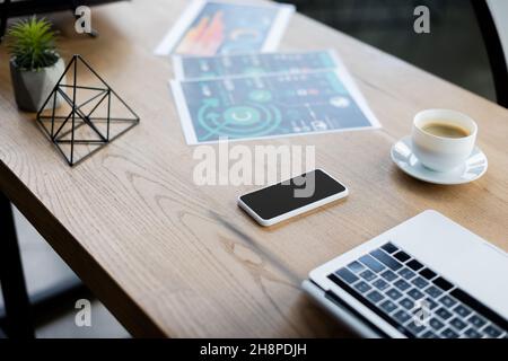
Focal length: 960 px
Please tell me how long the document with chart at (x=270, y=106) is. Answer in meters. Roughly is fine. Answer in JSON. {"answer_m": 0.3}
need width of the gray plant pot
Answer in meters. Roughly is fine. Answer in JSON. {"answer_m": 0.1}
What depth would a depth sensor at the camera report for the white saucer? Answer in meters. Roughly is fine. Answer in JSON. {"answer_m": 1.3}
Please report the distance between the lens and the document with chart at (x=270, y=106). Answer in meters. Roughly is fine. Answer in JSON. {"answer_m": 1.5}
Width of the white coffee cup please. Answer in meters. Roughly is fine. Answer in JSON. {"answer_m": 0.1}
